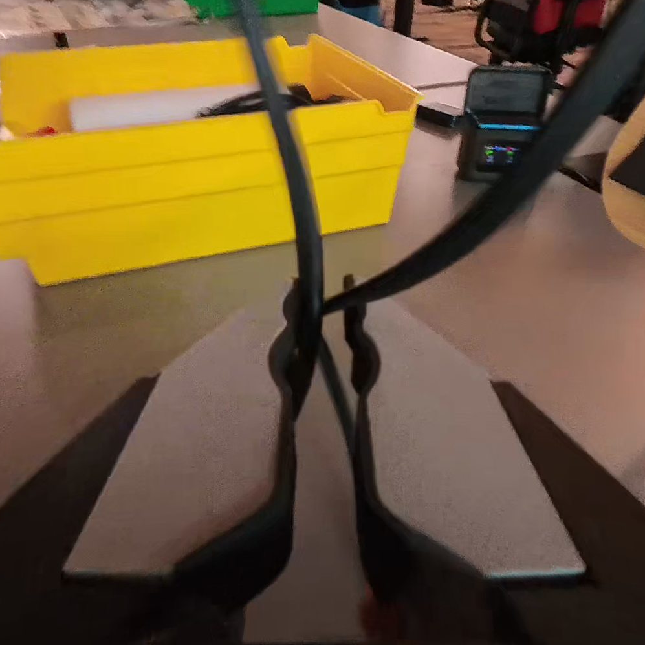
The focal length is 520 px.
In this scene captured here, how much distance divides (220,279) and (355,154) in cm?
13.1

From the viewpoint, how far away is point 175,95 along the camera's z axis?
43.8 centimetres

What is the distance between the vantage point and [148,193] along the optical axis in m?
0.333

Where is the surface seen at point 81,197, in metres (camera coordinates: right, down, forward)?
(-0.147, -0.076, 0.319)

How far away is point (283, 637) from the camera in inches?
7.47

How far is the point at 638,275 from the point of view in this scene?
378 mm

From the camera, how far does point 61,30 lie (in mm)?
979

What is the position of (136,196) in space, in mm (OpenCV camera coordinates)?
(-119, -80, 332)

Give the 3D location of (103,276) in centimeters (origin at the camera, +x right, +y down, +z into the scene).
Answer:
(-15.4, -3.2, 36.5)

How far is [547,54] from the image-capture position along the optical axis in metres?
2.414

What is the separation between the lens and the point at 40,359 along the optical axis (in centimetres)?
30.0

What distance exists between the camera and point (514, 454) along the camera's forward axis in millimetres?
80

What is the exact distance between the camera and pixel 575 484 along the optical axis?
2.96 inches
